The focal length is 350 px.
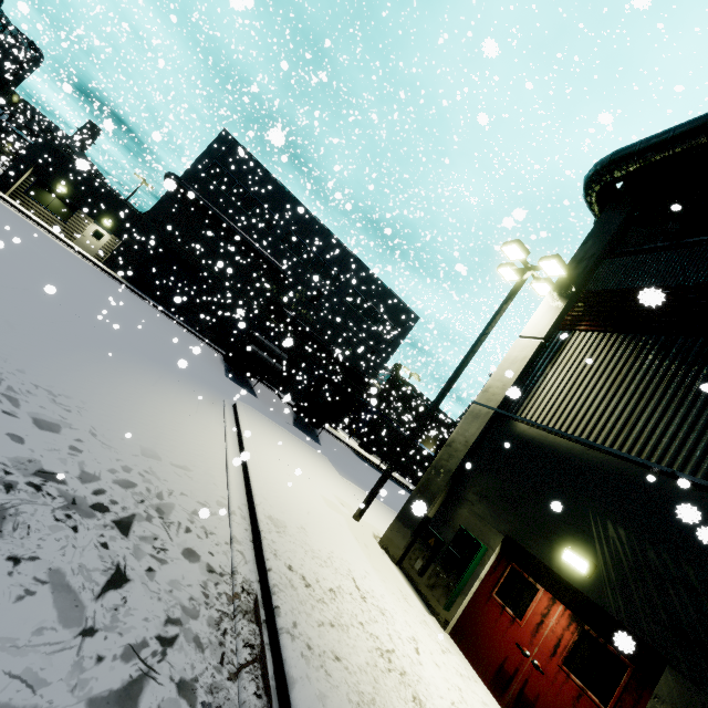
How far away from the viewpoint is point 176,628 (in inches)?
136

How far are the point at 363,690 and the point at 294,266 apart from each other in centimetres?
3199

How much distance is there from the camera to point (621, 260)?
10.1 metres

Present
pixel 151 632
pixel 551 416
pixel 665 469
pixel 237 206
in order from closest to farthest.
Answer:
pixel 151 632 < pixel 665 469 < pixel 551 416 < pixel 237 206

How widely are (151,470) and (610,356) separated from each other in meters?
9.97

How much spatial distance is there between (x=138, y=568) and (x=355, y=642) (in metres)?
3.02

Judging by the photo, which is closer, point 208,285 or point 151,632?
point 151,632

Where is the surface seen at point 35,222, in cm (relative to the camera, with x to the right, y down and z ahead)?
(-2176, -897, 2422)

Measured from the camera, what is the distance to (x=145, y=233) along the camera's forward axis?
28484mm

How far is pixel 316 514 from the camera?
8.53 m

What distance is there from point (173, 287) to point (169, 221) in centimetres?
529

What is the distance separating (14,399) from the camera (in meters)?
5.05

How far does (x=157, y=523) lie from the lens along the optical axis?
15.5 feet

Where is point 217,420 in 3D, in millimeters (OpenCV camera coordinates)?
(-4288, 2100, 11109)

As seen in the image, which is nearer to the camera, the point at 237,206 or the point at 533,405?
the point at 533,405

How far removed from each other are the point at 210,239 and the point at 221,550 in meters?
30.1

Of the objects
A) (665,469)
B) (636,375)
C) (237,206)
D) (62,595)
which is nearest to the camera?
(62,595)

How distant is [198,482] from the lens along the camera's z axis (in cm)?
655

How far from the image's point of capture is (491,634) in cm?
678

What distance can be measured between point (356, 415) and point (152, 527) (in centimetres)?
4638

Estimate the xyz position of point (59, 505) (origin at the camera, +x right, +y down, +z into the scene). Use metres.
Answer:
(-3.22, 1.65, 3.87)

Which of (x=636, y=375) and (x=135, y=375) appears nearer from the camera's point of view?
(x=636, y=375)

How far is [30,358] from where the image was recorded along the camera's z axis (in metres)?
6.46
